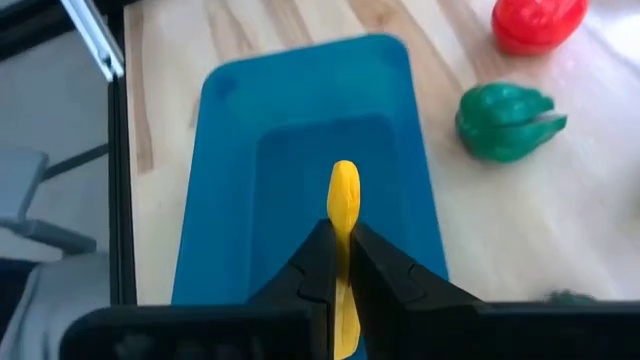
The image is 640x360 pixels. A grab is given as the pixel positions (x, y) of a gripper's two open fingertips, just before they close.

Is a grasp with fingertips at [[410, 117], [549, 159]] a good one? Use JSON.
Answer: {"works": false, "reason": "slips"}

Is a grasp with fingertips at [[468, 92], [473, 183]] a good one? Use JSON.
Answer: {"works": true}

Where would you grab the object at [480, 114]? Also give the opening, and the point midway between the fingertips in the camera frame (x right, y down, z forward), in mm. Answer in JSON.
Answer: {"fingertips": [[440, 135], [572, 129]], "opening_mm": 78, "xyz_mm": [119, -30, 208]}

